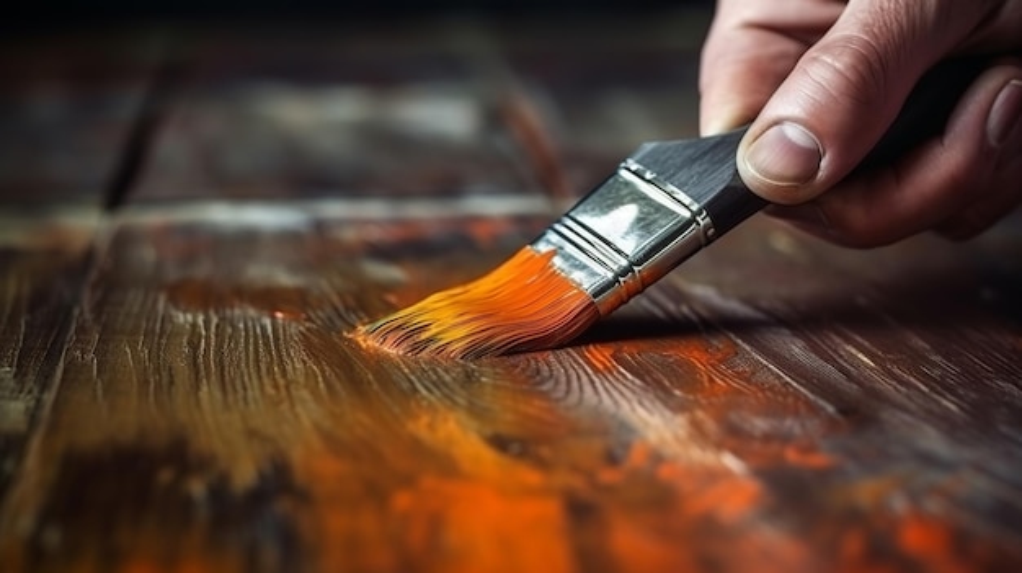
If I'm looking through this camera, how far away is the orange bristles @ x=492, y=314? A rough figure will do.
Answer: Approximately 46 centimetres.
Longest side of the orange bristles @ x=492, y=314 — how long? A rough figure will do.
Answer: Approximately 5 centimetres.
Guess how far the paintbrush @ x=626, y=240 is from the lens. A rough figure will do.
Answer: Approximately 45 centimetres.
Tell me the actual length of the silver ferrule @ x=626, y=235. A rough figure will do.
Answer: Approximately 3 centimetres.
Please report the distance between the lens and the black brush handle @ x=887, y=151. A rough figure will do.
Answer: Approximately 48 centimetres.
